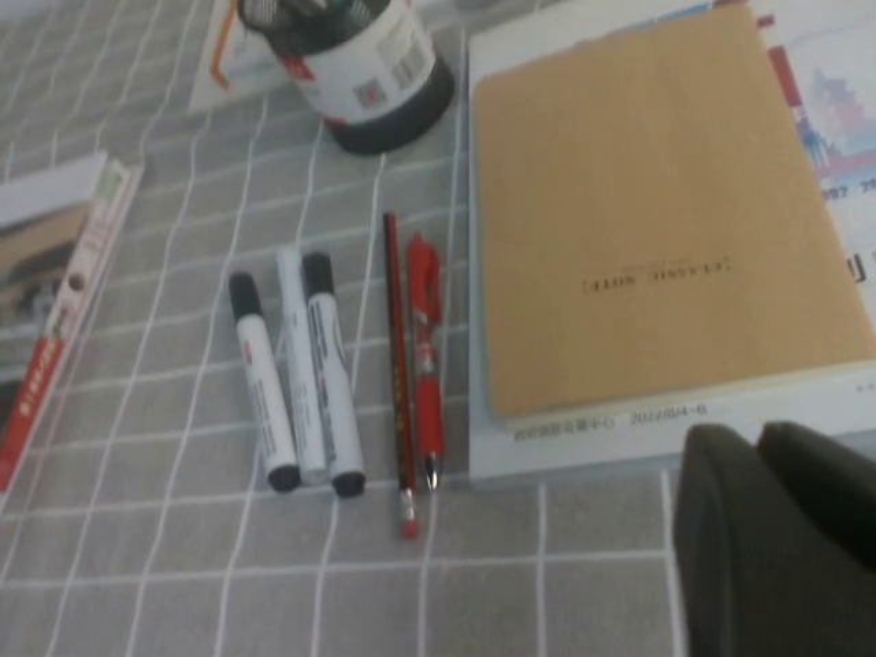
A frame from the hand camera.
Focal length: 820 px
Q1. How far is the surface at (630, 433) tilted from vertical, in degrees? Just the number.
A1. 87

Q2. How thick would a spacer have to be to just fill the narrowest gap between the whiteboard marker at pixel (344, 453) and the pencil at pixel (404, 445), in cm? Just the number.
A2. 1.4

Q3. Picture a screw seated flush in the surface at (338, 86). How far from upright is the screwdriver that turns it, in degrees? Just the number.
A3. 87

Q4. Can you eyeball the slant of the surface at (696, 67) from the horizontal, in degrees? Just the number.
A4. 5

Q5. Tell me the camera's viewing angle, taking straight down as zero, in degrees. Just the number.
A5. 40

